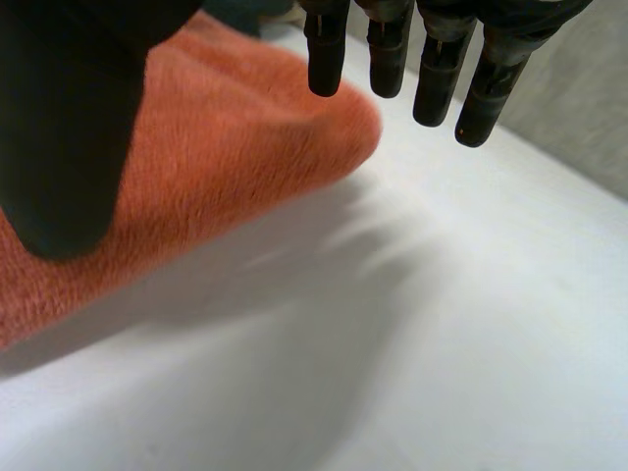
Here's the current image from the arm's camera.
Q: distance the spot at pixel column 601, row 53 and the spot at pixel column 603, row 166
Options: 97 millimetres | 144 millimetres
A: 144 millimetres
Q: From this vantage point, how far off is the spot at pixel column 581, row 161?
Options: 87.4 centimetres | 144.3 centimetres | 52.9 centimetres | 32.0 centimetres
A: 52.9 centimetres
